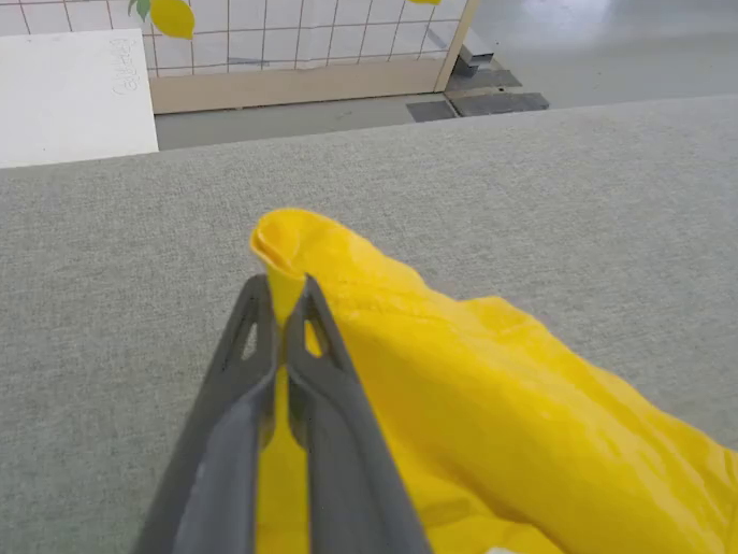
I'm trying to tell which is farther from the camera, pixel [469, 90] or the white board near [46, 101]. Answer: pixel [469, 90]
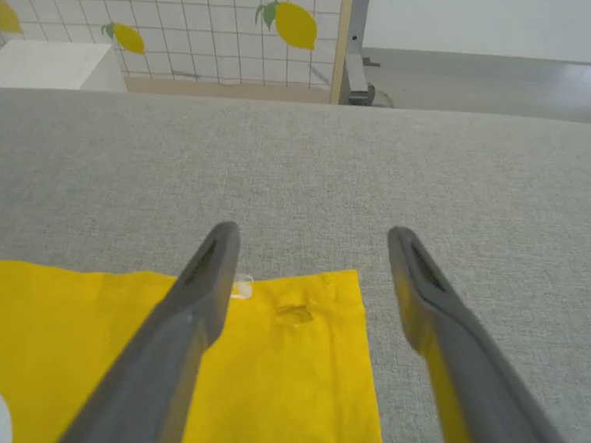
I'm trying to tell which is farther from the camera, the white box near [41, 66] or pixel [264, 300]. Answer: the white box near [41, 66]
